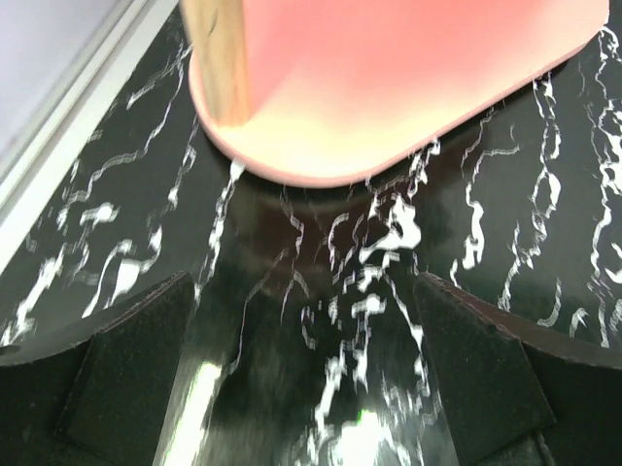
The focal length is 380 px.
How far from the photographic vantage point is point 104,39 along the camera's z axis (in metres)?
0.322

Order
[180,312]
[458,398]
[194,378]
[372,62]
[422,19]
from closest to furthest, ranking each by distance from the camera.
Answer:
1. [458,398]
2. [180,312]
3. [194,378]
4. [372,62]
5. [422,19]

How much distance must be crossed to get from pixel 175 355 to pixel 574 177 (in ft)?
1.056

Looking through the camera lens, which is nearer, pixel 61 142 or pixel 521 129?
pixel 61 142

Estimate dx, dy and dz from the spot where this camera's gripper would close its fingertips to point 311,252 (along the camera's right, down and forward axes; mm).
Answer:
(1, -8, 109)

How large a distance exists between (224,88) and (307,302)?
5.51 inches

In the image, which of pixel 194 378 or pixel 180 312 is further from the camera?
pixel 194 378

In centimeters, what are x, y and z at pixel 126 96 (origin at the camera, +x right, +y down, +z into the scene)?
(-14.5, -10.9, 29.3)

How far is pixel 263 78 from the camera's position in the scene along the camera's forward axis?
272mm

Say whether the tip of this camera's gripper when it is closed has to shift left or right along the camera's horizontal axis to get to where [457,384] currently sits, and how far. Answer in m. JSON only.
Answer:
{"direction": "right", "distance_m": 0.043}

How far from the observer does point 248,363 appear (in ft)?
0.750

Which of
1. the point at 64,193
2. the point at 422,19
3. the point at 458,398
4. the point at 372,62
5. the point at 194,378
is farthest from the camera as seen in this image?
the point at 422,19

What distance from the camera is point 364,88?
27.7cm

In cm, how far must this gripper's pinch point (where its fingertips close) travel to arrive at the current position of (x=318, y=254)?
10.9

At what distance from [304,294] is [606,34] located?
394mm

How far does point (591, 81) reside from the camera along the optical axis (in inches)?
13.44

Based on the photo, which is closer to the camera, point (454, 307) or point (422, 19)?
point (454, 307)

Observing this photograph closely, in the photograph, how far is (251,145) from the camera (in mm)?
251

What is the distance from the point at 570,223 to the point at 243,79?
0.258m

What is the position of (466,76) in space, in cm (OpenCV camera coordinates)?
(11.9, -12.4, 29.0)

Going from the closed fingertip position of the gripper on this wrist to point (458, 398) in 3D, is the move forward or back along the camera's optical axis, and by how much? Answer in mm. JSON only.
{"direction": "back", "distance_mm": 42}

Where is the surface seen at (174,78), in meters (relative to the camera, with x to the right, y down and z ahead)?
(-0.111, -0.128, 0.303)

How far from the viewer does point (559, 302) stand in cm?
25.9

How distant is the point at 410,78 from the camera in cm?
28.4

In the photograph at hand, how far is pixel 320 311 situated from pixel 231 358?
0.062 m

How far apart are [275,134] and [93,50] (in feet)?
0.630

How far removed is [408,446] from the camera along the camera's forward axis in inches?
8.63
